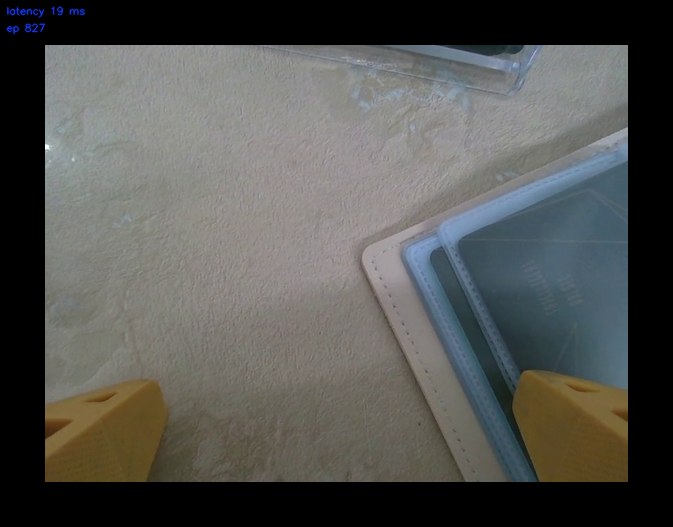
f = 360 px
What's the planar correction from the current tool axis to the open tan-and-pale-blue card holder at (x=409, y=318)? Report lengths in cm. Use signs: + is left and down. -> -2.2, -0.9
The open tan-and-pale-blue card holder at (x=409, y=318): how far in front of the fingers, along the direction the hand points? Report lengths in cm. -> 2.0
